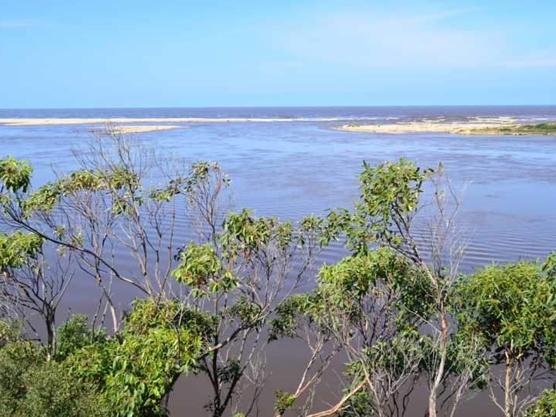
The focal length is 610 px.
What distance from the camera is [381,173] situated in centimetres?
876

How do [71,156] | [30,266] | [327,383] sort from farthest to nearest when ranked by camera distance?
1. [71,156]
2. [327,383]
3. [30,266]

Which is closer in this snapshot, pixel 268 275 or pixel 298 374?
pixel 268 275

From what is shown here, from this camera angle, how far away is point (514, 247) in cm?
2018

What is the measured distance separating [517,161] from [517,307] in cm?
3741

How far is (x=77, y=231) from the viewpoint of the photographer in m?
10.9

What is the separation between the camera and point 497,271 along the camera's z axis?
862 cm

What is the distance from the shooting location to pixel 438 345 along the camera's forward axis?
30.0 feet

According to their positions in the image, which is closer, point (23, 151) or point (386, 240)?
point (386, 240)

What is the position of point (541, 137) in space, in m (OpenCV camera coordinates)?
(27.80, -7.49, 64.54)

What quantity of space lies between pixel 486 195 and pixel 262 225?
23451 millimetres

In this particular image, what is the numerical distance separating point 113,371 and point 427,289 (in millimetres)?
4759

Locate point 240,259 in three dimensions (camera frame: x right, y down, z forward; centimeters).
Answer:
(-75, 102, 1218)

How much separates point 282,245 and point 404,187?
2127 mm

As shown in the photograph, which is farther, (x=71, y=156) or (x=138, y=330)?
(x=71, y=156)

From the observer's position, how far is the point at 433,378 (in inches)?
373

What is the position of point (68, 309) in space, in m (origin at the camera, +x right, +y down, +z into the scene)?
(-5.44, 2.62, 15.87)

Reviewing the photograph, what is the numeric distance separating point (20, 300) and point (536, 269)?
296 inches

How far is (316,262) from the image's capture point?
1837 centimetres

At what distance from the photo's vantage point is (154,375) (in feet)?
25.2

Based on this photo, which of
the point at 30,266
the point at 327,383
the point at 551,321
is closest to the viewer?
the point at 551,321

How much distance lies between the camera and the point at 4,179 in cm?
839

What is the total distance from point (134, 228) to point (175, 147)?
107 ft
